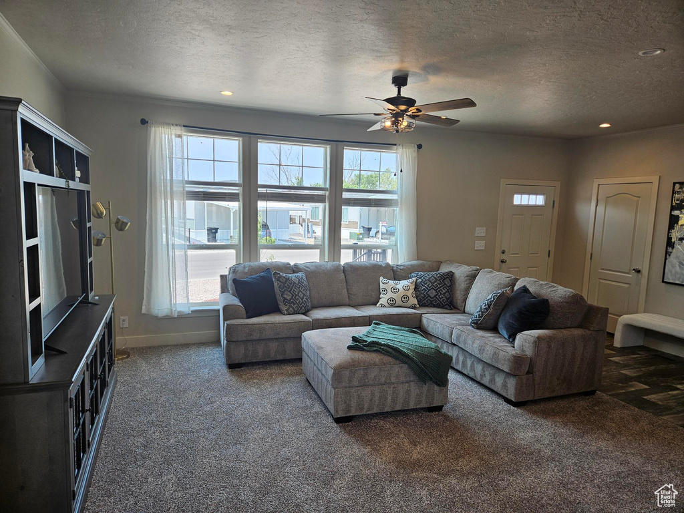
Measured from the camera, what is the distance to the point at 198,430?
9.53 feet

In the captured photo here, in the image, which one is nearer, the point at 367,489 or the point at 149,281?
the point at 367,489

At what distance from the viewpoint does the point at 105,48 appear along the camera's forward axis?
9.57 ft

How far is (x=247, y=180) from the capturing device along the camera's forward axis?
484 cm

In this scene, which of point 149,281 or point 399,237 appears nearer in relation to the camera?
point 149,281

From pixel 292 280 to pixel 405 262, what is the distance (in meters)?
1.62

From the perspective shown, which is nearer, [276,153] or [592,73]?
[592,73]

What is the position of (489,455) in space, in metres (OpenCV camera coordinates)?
(0.93, 1.26, 2.70)

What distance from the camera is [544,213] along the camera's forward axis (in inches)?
243

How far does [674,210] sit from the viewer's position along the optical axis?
16.0 feet

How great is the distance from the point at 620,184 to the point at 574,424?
12.0 feet

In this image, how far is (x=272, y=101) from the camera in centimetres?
432

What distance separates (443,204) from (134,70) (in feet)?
12.6

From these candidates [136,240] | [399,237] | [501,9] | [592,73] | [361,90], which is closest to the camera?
[501,9]

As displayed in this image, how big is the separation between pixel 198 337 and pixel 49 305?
2.43 meters

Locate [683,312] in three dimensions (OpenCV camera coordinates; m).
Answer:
(3.86, 0.64, 4.82)

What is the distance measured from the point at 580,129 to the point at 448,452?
4471 mm

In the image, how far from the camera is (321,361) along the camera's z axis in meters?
3.25

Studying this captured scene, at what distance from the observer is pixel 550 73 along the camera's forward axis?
317cm

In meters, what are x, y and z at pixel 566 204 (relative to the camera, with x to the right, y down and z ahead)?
(3.27, -0.76, 6.23)

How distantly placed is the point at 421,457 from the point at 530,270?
4305 millimetres

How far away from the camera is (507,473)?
2510 millimetres

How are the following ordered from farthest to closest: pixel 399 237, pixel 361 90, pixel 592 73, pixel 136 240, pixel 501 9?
pixel 399 237, pixel 136 240, pixel 361 90, pixel 592 73, pixel 501 9
